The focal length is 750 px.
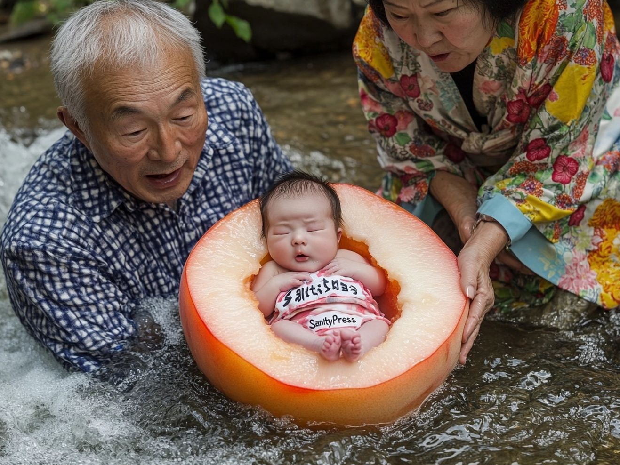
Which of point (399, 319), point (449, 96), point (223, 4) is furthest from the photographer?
point (223, 4)

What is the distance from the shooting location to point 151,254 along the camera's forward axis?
251 cm

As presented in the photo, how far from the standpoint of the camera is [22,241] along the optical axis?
7.15 ft

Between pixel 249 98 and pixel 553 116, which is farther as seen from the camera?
pixel 249 98

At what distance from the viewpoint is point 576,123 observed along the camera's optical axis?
2.26 m

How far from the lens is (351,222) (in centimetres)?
234

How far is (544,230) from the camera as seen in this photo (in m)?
2.41

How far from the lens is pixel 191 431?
6.79 feet

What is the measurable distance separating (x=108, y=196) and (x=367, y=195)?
0.81 m

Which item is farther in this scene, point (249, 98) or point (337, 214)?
point (249, 98)

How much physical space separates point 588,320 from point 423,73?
1.00m

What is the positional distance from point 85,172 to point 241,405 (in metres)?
0.89

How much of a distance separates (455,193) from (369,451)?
103 cm

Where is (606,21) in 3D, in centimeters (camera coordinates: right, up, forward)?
(95, 68, 239)

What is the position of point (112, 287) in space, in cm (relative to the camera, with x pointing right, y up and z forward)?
(-61, -17, 233)

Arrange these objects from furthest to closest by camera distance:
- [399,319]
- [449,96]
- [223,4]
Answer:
1. [223,4]
2. [449,96]
3. [399,319]

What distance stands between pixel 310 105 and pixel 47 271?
2713 millimetres

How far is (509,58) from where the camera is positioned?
2238 millimetres

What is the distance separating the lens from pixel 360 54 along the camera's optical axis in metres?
2.52

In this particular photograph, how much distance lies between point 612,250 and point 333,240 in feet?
3.36

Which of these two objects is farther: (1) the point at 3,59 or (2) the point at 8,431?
(1) the point at 3,59

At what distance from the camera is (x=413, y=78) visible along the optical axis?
2.48 meters

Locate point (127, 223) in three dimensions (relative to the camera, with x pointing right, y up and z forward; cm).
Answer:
(-59, 3, 242)
